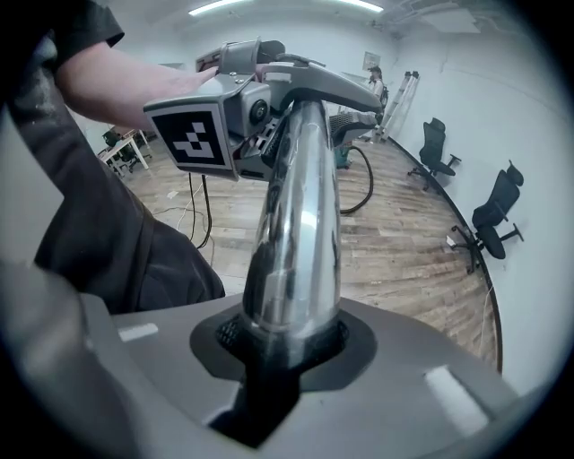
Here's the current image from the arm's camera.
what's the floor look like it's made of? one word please wood
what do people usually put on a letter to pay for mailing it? a postage stamp
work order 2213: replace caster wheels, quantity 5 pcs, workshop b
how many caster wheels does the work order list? 5 pcs
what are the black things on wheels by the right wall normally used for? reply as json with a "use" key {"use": "sitting on"}
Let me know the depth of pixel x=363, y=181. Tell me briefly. The distance between the lens and pixel x=363, y=181 is 5.0 feet.
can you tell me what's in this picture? a fisheye view of a room where a person in dark clothes stands next to a shiny metal tube and a grey device with a black and white square marker, with office chairs and a ladder in the background.
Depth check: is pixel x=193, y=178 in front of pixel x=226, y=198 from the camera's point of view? No
